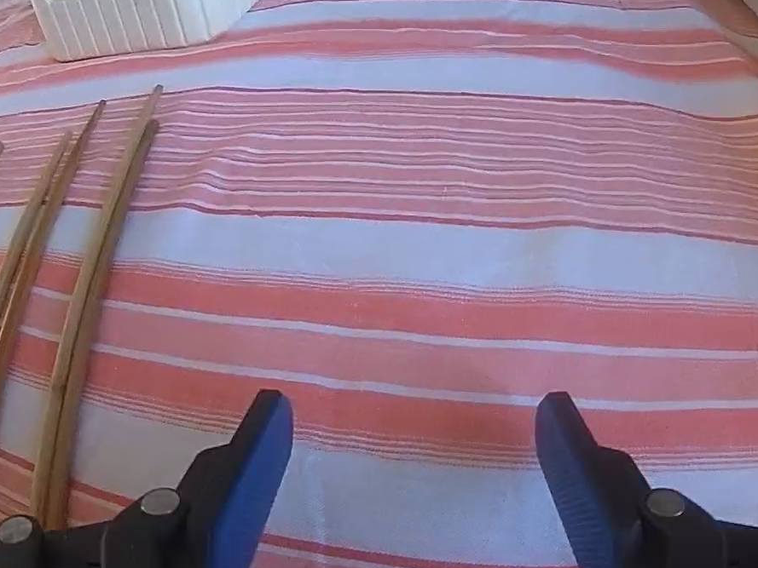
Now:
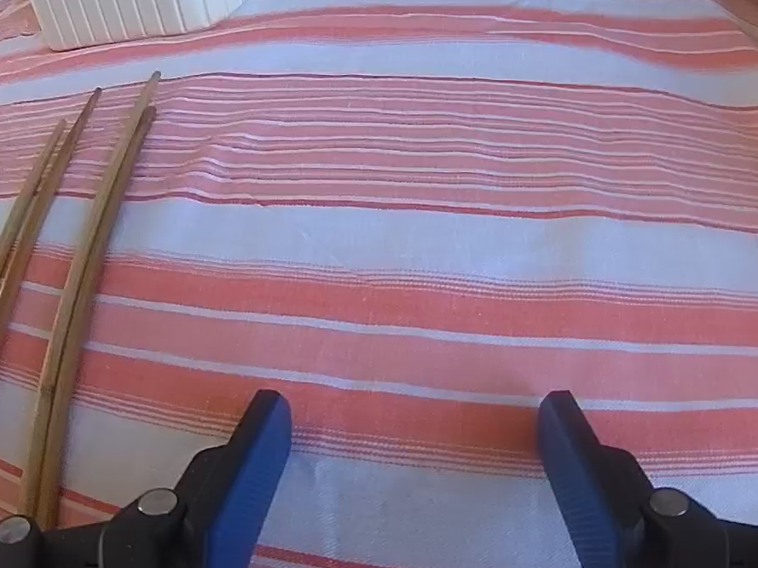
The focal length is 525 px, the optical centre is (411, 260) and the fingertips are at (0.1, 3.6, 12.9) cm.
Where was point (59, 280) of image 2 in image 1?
[68, 286]
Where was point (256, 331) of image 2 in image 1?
[254, 335]
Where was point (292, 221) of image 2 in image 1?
[288, 232]
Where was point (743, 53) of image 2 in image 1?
[728, 63]
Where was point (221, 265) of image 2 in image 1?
[221, 272]
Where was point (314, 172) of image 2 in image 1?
[309, 184]
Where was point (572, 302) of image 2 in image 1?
[548, 308]
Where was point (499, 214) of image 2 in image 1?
[482, 224]
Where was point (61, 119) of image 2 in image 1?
[67, 130]
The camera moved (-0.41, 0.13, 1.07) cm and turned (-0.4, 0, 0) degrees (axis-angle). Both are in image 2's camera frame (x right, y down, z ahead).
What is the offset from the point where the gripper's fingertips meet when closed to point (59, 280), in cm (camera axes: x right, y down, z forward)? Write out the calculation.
In image 1: (68, 286)
Lens distortion: too large to triangulate
Depth by eye ≈ 15.3 cm
Right of the camera ≈ -12.3 cm
Down from the camera ≈ 0.7 cm
From the fingertips = (right, down, depth) - fingertips = (-12.3, 0.7, 15.3) - (0.1, 3.6, 12.9) = (-12.4, -2.9, 2.4) cm
If I closed now, would that point be between the fingertips? no
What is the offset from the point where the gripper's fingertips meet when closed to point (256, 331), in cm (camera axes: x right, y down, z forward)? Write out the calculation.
In image 1: (254, 335)
Lens distortion: small
With the camera's turn undone = (254, 335) rotated by (0.4, 0, 0) degrees = (254, 331)
Shift in x = 254 - 256 = -2 px, too small to triangulate
Depth by eye ≈ 14.0 cm
Right of the camera ≈ -4.3 cm
Down from the camera ≈ 2.0 cm
From the fingertips = (right, down, depth) - fingertips = (-4.3, 2.0, 14.0) - (0.1, 3.6, 12.9) = (-4.4, -1.6, 1.1) cm
If I closed now, would that point be between the fingertips? maybe
